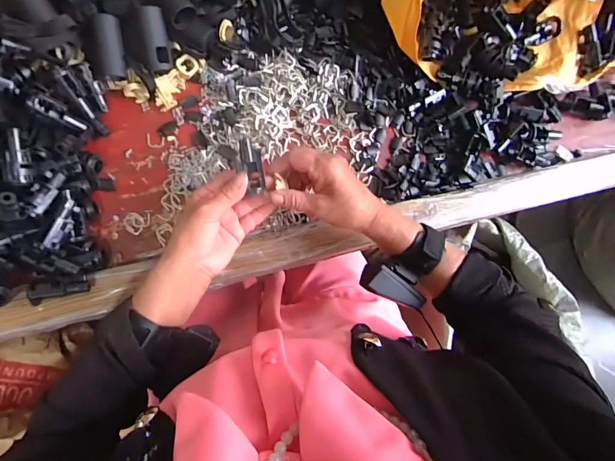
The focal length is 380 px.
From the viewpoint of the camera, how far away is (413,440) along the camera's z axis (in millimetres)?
220

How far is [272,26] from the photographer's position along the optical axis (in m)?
0.441

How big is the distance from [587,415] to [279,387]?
0.181 metres

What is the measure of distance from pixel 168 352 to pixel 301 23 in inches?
16.00

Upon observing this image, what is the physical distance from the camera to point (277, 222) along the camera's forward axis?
458mm

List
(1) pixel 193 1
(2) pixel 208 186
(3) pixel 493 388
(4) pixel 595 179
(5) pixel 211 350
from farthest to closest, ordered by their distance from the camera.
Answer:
(4) pixel 595 179 > (1) pixel 193 1 > (2) pixel 208 186 > (5) pixel 211 350 > (3) pixel 493 388

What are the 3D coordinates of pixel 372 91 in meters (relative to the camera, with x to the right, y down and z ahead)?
(0.083, -0.178, 0.483)

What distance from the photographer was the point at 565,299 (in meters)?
0.670

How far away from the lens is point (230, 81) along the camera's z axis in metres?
0.456

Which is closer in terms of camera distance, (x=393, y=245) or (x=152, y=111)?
(x=393, y=245)

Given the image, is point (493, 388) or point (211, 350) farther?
point (211, 350)

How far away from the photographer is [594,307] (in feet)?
4.071

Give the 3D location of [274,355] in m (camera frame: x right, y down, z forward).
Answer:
(-0.024, 0.090, 0.272)

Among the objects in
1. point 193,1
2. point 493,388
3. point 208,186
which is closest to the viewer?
point 493,388

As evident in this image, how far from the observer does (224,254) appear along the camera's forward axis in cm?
37.3

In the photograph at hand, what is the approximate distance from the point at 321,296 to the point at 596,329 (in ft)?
3.899

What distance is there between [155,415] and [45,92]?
0.348 meters

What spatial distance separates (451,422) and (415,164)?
33.9cm

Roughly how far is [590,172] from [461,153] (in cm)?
101.9

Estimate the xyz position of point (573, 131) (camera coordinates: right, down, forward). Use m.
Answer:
(0.376, -0.139, 0.533)

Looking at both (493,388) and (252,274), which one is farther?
(252,274)

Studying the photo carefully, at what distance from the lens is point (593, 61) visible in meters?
0.509

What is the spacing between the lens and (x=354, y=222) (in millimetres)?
368
